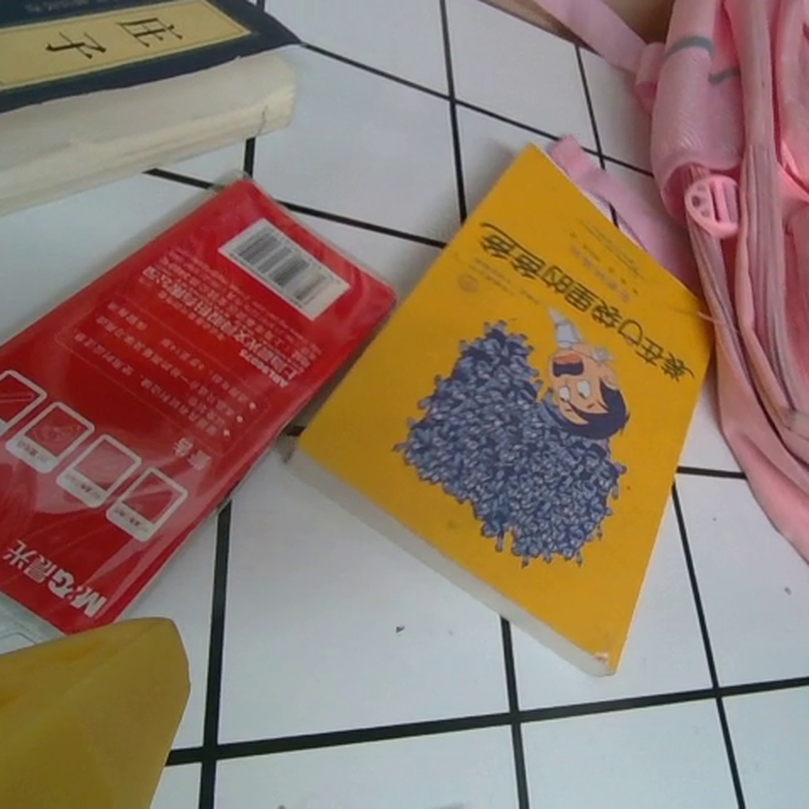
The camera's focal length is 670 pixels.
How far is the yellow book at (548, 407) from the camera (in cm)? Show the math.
Real size ≈ 14.0 cm
Edges: (405, 302), (668, 496)
Apparent size = √((668 - 405)² + (496 - 302)²) = 327 px
Distance = focal length × real size / apparent size = 670 × 14.0 / 327 = 28.7 cm
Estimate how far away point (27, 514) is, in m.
0.18
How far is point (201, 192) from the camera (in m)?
0.26
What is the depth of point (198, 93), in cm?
24.5
